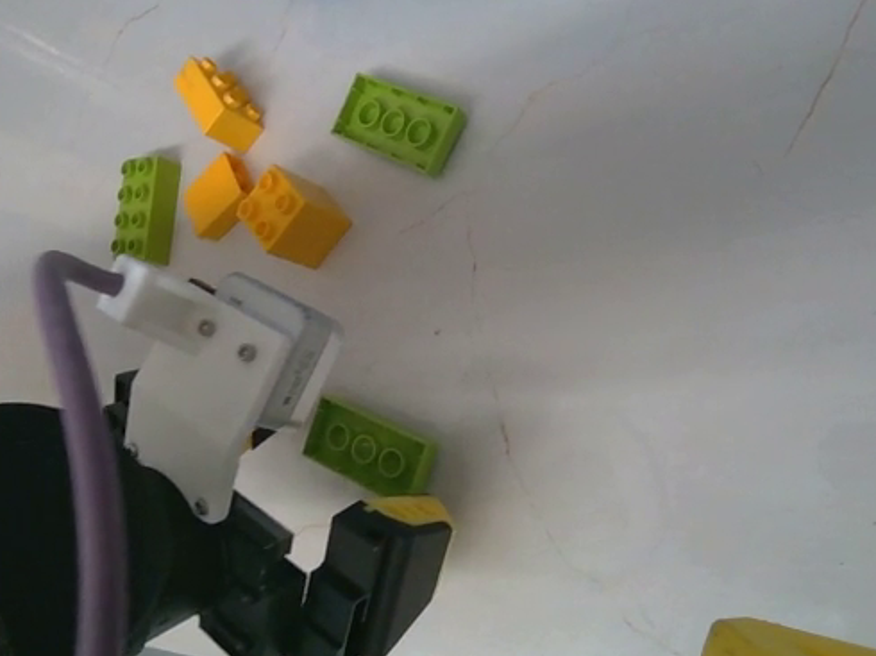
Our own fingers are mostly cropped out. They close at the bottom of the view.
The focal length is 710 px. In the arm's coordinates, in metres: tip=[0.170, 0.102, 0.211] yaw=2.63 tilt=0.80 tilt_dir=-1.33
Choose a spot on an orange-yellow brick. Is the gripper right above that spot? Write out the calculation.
Orange-yellow brick: at (295, 218)
Where the gripper would land: (664, 525)
Error right in the picture ≈ -0.148 m
Error up in the picture ≈ 0.135 m
Picture right, in the arm's axes = (cos(yaw), sin(yaw)) = (cos(2.63), sin(2.63)) = (-0.872, 0.490)
Picture up, in the arm's axes = (-sin(yaw), cos(yaw)) = (-0.490, -0.872)
Move = error right × picture right + error up × picture up = -0.148 × (-0.872, 0.490) + 0.135 × (-0.490, -0.872) = (0.063, -0.190) m
Goal = tip + move = (0.170, 0.102) + (0.063, -0.190) = (0.233, -0.088) m
Length of the move = √(0.063² + (-0.190)²) = 0.200 m
Lined up (within 0.02 m)? 0.200 ≥ 0.02, so no
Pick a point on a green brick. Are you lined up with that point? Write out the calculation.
Green brick: at (399, 124)
Where the gripper would land: (664, 525)
Error right in the picture ≈ -0.109 m
Error up in the picture ≈ 0.181 m
Picture right, in the arm's axes = (cos(yaw), sin(yaw)) = (cos(2.63), sin(2.63)) = (-0.872, 0.490)
Picture up, in the arm's axes = (-sin(yaw), cos(yaw)) = (-0.490, -0.872)
Move = error right × picture right + error up × picture up = -0.109 × (-0.872, 0.490) + 0.181 × (-0.490, -0.872) = (0.006, -0.211) m
Goal = tip + move = (0.170, 0.102) + (0.006, -0.211) = (0.176, -0.109) m
Length of the move = √(0.006² + (-0.211)²) = 0.211 m
Lined up (within 0.02 m)? 0.211 ≥ 0.02, so no
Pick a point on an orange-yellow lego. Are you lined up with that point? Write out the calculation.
Orange-yellow lego: at (211, 201)
Where the gripper would land: (664, 525)
Error right in the picture ≈ -0.226 m
Error up in the picture ≈ 0.166 m
Picture right, in the arm's axes = (cos(yaw), sin(yaw)) = (cos(2.63), sin(2.63)) = (-0.872, 0.490)
Picture up, in the arm's axes = (-sin(yaw), cos(yaw)) = (-0.490, -0.872)
Move = error right × picture right + error up × picture up = -0.226 × (-0.872, 0.490) + 0.166 × (-0.490, -0.872) = (0.116, -0.255) m
Goal = tip + move = (0.170, 0.102) + (0.116, -0.255) = (0.286, -0.153) m
Length of the move = √(0.116² + (-0.255)²) = 0.280 m
Lined up (within 0.02 m)? 0.280 ≥ 0.02, so no
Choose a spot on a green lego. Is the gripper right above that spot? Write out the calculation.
Green lego: at (149, 195)
Where the gripper would land: (664, 525)
Error right in the picture ≈ -0.277 m
Error up in the picture ≈ 0.179 m
Picture right, in the arm's axes = (cos(yaw), sin(yaw)) = (cos(2.63), sin(2.63)) = (-0.872, 0.490)
Picture up, in the arm's axes = (-sin(yaw), cos(yaw)) = (-0.490, -0.872)
Move = error right × picture right + error up × picture up = -0.277 × (-0.872, 0.490) + 0.179 × (-0.490, -0.872) = (0.154, -0.292) m
Goal = tip + move = (0.170, 0.102) + (0.154, -0.292) = (0.324, -0.190) m
Length of the move = √(0.154² + (-0.292)²) = 0.330 m
Lined up (within 0.02 m)? 0.330 ≥ 0.02, so no
